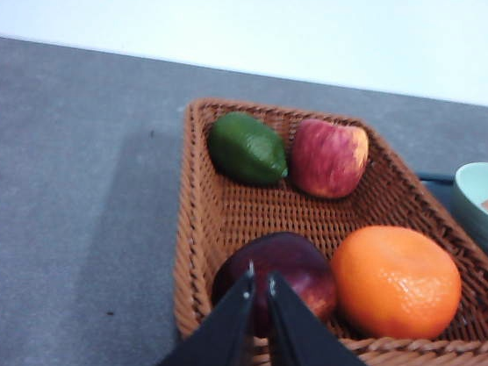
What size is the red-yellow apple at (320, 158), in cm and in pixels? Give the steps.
Physical size ≈ 6.8 cm
Endpoints: (290, 153), (365, 166)
Size in pixels = sqrt((365 - 290)^2 + (166 - 153)^2) = 76 px
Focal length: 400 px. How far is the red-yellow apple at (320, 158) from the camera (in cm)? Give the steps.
Depth = focal length * physical size / size in pixels = 400 * 6.8 / 76 = 35.8 cm
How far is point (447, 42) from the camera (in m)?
0.750
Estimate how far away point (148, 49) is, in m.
0.679
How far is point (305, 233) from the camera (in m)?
0.332
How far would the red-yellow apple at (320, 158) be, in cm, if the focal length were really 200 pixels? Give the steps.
Depth = focal length * physical size / size in pixels = 200 * 6.8 / 76 = 17.9 cm
